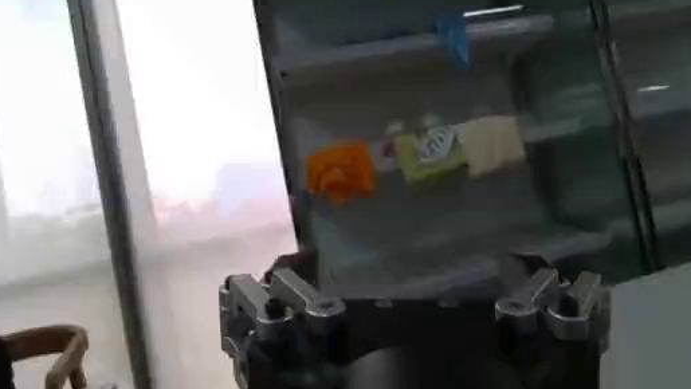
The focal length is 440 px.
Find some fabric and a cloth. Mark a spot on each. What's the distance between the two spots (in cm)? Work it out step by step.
Fabric: at (420, 169), depth: about 124.7 cm
Cloth: at (489, 134), depth: about 130.7 cm
Offset in the image plane: about 23.0 cm
Depth offset = 130.7 - 124.7 = 6.0 cm
Distance = sqrt(offset in the image plane^2 + depth offset^2) = sqrt(23.0^2 + 6.0^2) = 23.8 cm
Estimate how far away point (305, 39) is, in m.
1.635
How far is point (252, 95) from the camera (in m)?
1.788
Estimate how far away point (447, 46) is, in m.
1.325
